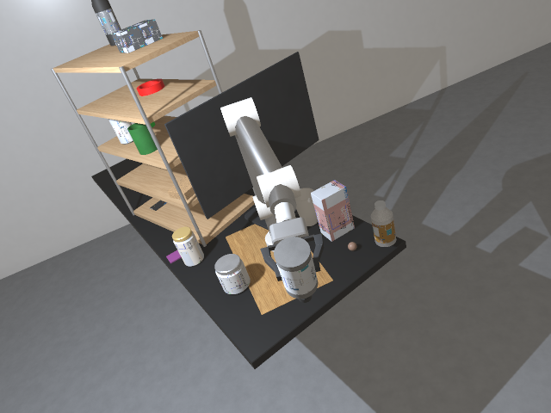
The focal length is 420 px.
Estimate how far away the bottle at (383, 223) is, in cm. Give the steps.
Physical size ≈ 6.0 cm
Edges: (372, 225), (393, 222)
Apparent size = √((393 − 372)² + (225 − 222)²) = 21 px
Depth = focal length × physical size ÷ apparent size = 420 × 6.0 ÷ 21 = 120.0 cm
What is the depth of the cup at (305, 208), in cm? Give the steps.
Physical size ≈ 12.5 cm
Edges: (303, 189), (308, 225)
Apparent size = √((308 − 303)² + (225 − 189)²) = 36 px
Depth = focal length × physical size ÷ apparent size = 420 × 12.5 ÷ 36 = 145.8 cm
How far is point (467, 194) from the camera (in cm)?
272.5
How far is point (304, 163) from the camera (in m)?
3.642
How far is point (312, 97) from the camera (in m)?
3.683
